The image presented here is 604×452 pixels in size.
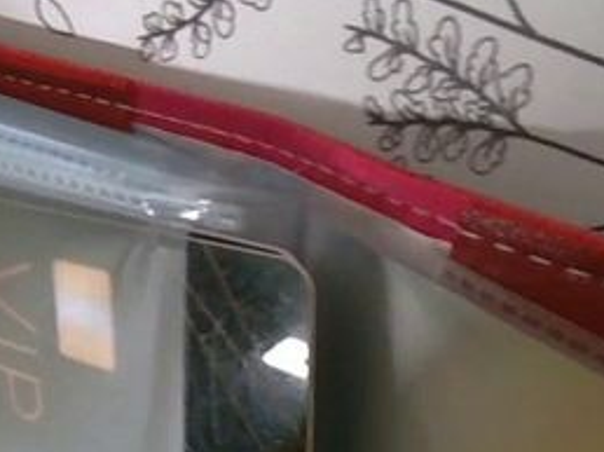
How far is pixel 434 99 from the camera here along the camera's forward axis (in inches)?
3.35

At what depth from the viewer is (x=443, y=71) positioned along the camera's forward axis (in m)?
0.084

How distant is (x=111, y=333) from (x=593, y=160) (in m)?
0.050

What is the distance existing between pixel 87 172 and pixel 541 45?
0.045 metres

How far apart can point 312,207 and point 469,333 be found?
18mm

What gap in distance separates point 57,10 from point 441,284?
0.192 feet

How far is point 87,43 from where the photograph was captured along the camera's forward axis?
10.6 centimetres

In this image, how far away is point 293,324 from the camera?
8.1 cm

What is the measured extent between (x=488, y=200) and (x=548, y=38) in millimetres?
15

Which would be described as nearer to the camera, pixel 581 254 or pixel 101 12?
pixel 581 254

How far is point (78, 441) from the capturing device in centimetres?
10.1

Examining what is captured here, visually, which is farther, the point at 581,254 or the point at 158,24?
the point at 158,24

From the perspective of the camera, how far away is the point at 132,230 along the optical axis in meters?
0.090

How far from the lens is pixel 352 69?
0.089m

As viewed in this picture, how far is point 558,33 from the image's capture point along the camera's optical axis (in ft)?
0.256

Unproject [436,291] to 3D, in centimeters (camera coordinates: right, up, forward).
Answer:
(1.1, -0.6, 7.8)

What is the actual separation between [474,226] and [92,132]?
42mm

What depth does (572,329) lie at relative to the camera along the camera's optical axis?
2.85 inches

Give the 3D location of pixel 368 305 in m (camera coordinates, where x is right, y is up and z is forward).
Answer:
(0.006, -0.007, 0.082)

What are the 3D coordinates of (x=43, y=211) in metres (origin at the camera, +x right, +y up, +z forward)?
(-0.028, 0.001, 0.097)

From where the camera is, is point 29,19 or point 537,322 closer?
point 537,322
